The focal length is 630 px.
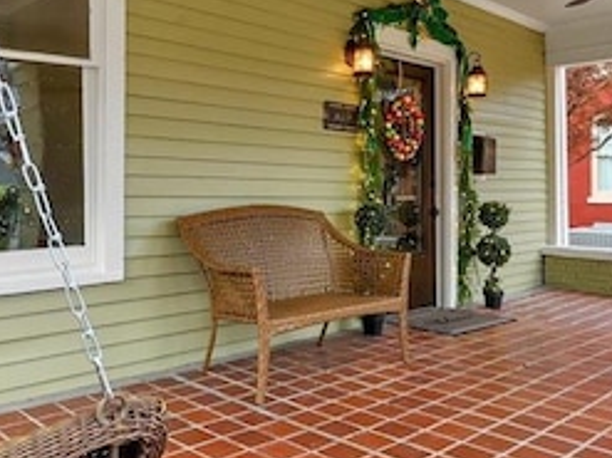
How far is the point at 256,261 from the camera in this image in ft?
12.6

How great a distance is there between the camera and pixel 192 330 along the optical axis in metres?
3.75

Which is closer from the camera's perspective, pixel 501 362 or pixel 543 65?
pixel 501 362

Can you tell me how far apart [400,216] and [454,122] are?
1.04m

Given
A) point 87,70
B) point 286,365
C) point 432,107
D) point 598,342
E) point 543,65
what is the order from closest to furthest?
point 87,70 → point 286,365 → point 598,342 → point 432,107 → point 543,65

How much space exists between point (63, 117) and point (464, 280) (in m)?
3.87

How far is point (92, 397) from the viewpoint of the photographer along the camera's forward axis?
3192mm

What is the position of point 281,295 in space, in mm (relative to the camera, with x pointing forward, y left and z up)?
(3944, 180, -392)

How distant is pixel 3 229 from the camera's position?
2.99 metres

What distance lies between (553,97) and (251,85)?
4346mm

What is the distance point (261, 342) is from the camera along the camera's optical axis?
3.18 meters

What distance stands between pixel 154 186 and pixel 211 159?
1.45 feet

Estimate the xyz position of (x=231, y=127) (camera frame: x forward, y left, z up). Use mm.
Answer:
(3885, 484, 646)

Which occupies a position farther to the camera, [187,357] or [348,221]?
[348,221]

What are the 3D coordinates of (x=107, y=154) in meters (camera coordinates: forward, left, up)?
(3.25, 1.07, 0.40)

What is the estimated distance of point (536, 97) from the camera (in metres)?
6.97

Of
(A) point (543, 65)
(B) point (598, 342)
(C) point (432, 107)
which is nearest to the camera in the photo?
(B) point (598, 342)

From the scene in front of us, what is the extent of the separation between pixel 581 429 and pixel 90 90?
286 centimetres

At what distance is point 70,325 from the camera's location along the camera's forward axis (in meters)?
3.16

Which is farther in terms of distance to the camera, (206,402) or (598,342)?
(598,342)

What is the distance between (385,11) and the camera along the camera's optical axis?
4818mm

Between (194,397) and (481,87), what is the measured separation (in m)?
3.73

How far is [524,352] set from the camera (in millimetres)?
4390
